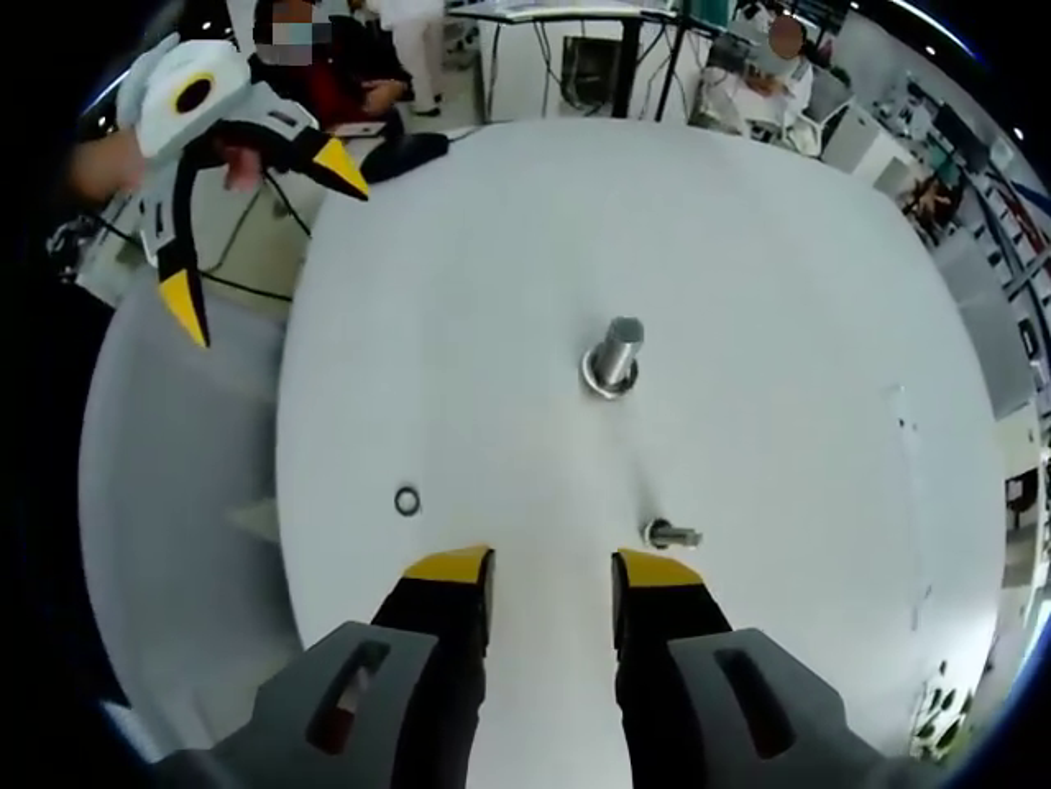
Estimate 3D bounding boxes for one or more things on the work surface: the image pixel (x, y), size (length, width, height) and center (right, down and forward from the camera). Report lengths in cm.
1. silver metal bolt: [659, 533], [1.8, 1.3, 5.8], [7.5, 7.6, 16.5] cm
2. silver metal bolt: [610, 369], [3.4, 2.6, 6.6], [4.9, -1.7, 19.6] cm

